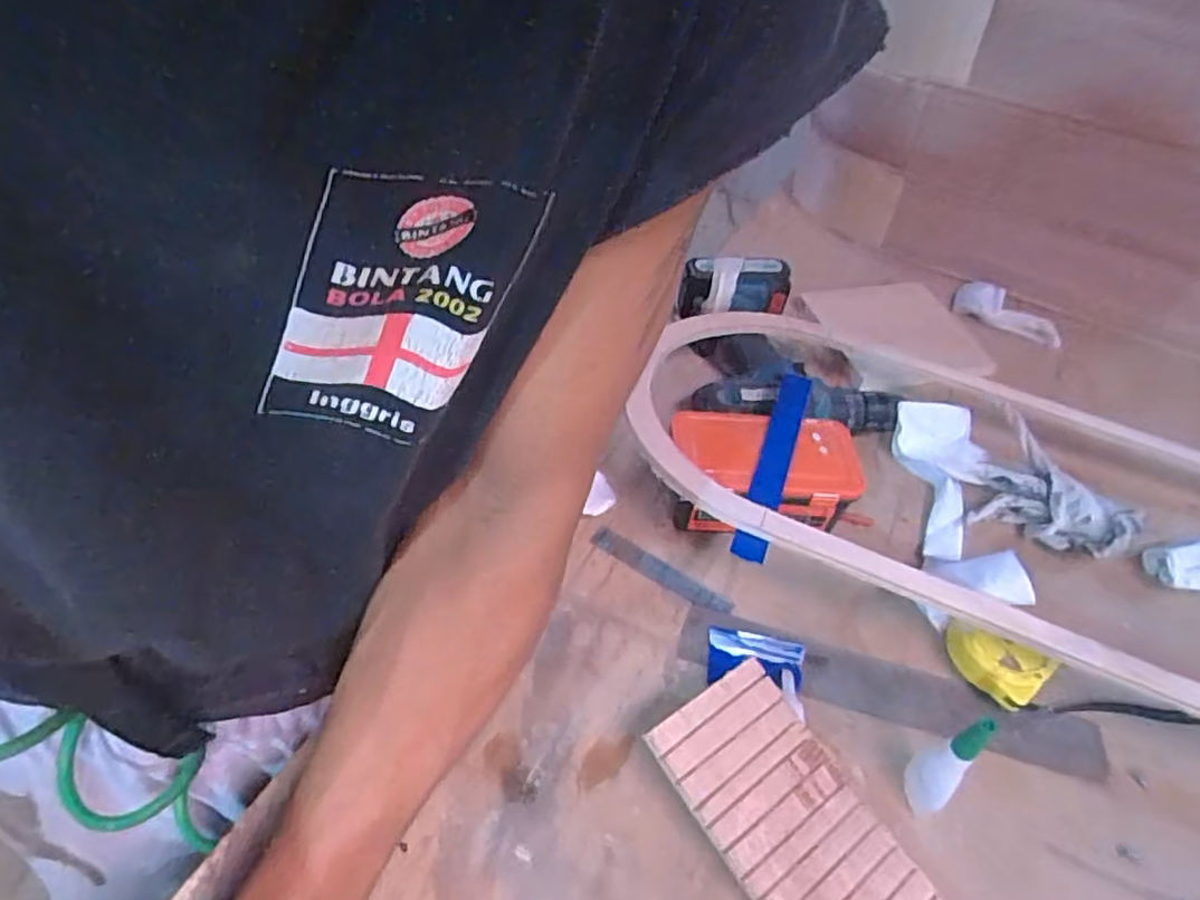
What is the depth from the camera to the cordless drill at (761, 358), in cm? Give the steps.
Edges: (684, 401), (900, 401)
Physical size across the line of sight ≈ 20.9 cm
Size in the image = 900 - 684 = 216 px
Focal length ≈ 740 px
Depth = focal length × physical size / size in the image = 740 × 20.9 / 216 = 71.6 cm
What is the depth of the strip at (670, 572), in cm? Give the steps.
Edges: (595, 533), (730, 614)
Physical size across the line of sight ≈ 12.2 cm
Size in the image = √((730 - 595)² + (614 - 533)²) = 157 px
Depth = focal length × physical size / size in the image = 740 × 12.2 / 157 = 57.5 cm
